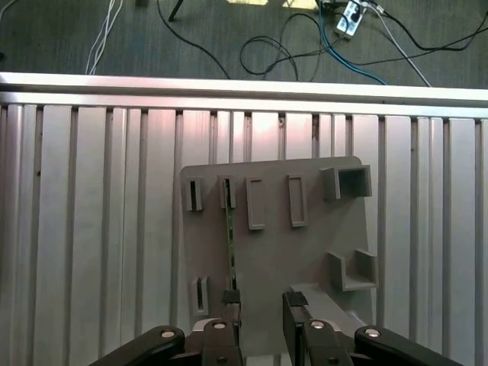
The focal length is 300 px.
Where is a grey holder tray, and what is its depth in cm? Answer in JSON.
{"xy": [299, 213], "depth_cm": 33.3}
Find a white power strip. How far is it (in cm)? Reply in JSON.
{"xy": [354, 11], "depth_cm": 119.7}
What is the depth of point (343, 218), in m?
0.344
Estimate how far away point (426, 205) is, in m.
0.355
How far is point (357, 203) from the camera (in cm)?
34.5
